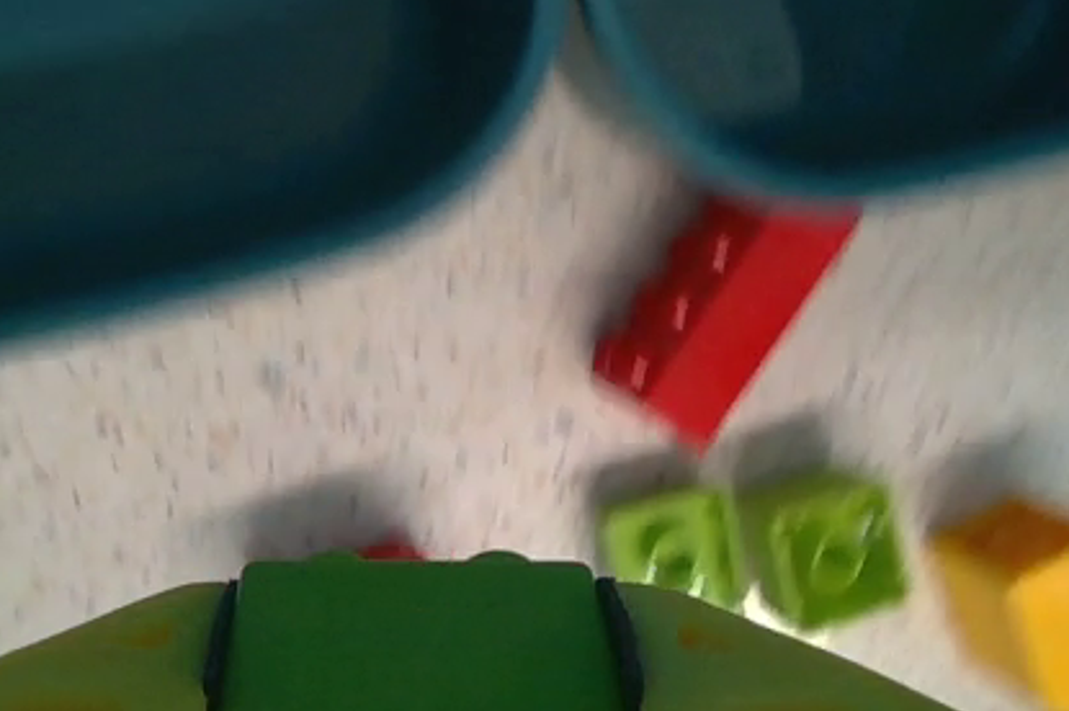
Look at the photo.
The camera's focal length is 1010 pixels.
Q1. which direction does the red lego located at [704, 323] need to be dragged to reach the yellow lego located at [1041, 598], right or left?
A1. Right.

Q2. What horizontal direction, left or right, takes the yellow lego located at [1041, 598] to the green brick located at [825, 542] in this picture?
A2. Left.

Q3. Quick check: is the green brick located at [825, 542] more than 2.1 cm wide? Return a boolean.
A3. True

